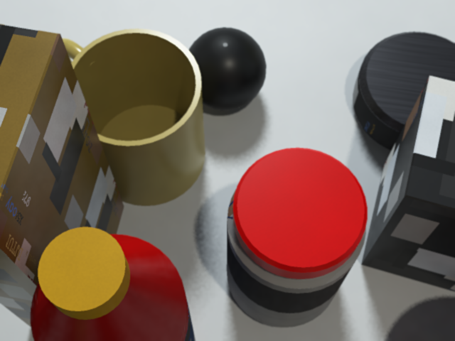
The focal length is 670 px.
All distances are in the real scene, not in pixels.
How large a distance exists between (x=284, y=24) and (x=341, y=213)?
0.762 feet

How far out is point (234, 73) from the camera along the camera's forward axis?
43.2 cm

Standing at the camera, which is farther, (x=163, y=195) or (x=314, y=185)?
(x=163, y=195)

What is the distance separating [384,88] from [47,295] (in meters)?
0.292

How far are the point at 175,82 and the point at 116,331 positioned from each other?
22.0 cm

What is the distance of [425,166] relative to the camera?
0.332 meters

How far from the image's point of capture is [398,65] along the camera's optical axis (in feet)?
1.488

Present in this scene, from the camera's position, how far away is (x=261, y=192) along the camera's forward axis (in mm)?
324

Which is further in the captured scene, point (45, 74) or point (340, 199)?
point (340, 199)

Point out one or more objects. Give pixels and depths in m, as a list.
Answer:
- bottle (106, 292): 0.226 m
- can (398, 81): 0.448 m

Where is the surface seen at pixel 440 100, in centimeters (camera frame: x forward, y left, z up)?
(34.9, -11.1, 3.7)

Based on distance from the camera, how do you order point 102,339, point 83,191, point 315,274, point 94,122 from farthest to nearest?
point 94,122 → point 83,191 → point 315,274 → point 102,339

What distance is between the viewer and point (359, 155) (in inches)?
18.24

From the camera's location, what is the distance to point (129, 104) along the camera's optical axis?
469mm

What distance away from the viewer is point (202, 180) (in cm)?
45.5

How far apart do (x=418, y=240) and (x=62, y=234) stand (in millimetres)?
211

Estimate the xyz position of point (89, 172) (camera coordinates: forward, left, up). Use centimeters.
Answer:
(35.0, 7.3, -0.1)

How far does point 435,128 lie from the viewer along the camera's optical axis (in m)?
0.341
